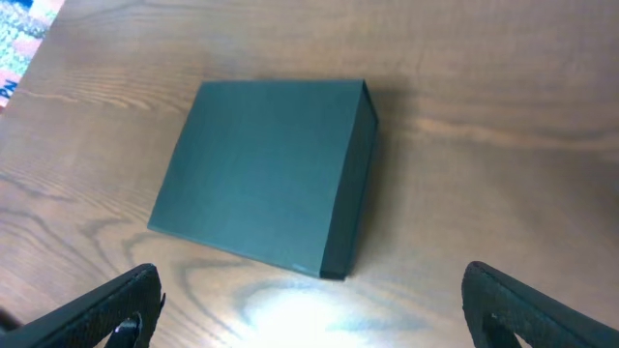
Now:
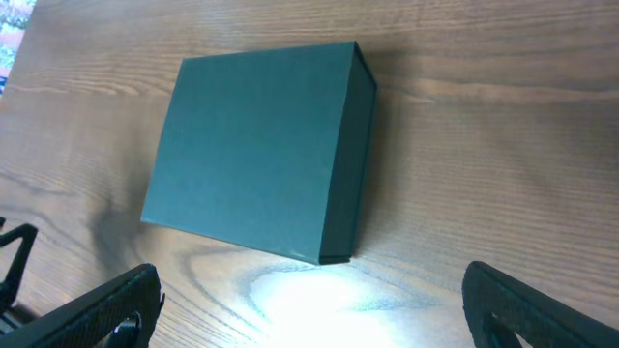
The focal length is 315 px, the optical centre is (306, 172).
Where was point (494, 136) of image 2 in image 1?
[482, 174]
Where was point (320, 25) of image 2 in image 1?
[330, 62]
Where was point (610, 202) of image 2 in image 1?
[582, 239]
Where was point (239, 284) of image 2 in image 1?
[234, 298]
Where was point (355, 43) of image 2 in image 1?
[363, 82]
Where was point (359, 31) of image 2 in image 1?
[364, 71]
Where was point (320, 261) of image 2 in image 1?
[321, 275]
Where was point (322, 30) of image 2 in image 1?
[331, 67]
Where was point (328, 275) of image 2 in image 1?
[321, 294]
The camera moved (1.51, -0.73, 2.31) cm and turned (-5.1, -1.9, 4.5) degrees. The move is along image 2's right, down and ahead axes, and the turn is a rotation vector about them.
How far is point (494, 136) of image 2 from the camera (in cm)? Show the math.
Same point in image 1: (482, 174)
Lens distortion: small
Without the rotation = (482, 174) rotated by (5.1, 1.9, -4.5) degrees = (495, 131)
Parallax in y = 131 - 136 = -5 px, too small to triangulate
Depth by eye: about 27.0 cm
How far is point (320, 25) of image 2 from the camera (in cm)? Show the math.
Same point in image 1: (330, 62)
Lens distortion: small
Without the rotation = (330, 62) rotated by (5.1, 1.9, -4.5) degrees = (331, 27)
Parallax in x = 331 - 320 = 11 px
Pixels from centre = 331 - 306 = 25 px
Depth = (focal length * move right - pixels from centre * move ahead) / parallax = (315 * 1.51 - 25 * 2.31) / 11 = (475.65 - 57.75) / 11 = 417.9 / 11 = 38.0 cm
